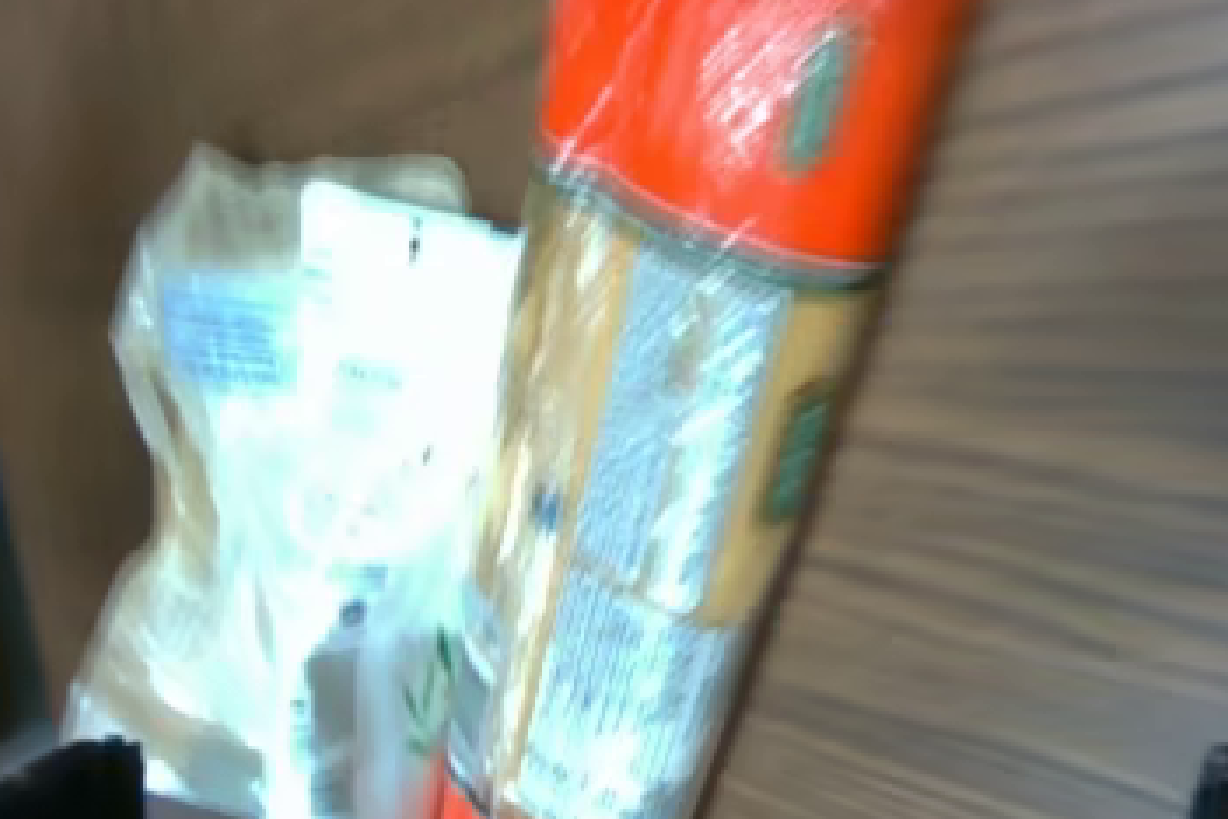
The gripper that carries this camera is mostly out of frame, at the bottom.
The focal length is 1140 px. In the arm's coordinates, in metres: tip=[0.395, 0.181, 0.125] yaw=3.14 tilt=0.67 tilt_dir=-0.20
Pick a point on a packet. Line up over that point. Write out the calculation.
Packet: at (757, 15)
Where the gripper would land: (1142, 405)
Error right in the image ≈ -0.060 m
Error up in the image ≈ 0.064 m
Image right, in the arm's axes = (cos(yaw), sin(yaw)) = (cos(3.14), sin(3.14)) = (-1.000, 0.002)
Image up, in the arm's axes = (-sin(yaw), cos(yaw)) = (-0.002, -1.000)
Move = error right × image right + error up × image up = -0.060 × (-1.000, 0.002) + 0.064 × (-0.002, -1.000) = (0.060, -0.064) m
New position = tip + move = (0.395, 0.181) + (0.060, -0.064) = (0.455, 0.117) m
Distance to move = √(0.060² + (-0.064)²) = 0.088 m
Lined up before the move (within 0.02 m)? 0.088 ≥ 0.02, so no
